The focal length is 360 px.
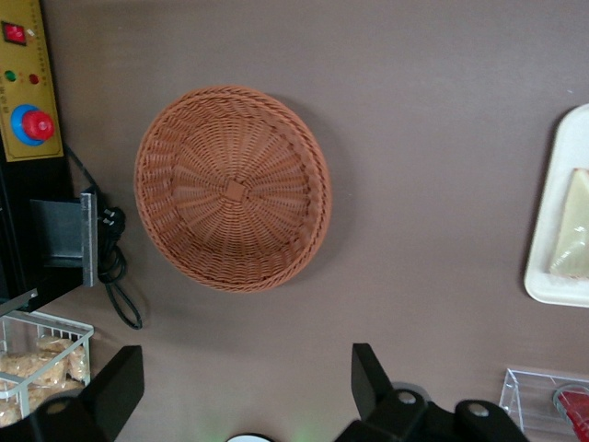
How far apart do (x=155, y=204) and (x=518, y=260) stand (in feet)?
1.754

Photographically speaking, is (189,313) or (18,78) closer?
(18,78)

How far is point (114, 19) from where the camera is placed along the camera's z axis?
0.518 metres

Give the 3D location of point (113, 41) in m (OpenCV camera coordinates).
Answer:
(-0.273, -0.273, 0.527)

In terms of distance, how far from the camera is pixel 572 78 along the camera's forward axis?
42.6cm

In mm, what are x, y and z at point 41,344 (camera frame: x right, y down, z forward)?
(-483, 225, 671)

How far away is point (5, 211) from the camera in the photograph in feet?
1.616

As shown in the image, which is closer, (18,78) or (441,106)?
(441,106)

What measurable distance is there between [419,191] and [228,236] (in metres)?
0.292

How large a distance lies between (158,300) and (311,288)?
0.282 meters

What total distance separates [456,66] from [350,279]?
32.5 centimetres

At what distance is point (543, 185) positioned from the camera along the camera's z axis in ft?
1.523

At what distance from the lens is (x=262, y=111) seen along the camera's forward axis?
0.475 metres

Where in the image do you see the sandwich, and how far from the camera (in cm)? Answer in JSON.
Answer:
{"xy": [572, 226], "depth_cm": 46.6}

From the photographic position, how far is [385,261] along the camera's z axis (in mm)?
535

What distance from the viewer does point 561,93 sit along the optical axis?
0.433 meters

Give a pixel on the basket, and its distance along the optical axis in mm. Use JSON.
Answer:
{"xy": [231, 189], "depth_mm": 539}

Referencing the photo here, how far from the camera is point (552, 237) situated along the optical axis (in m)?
0.474
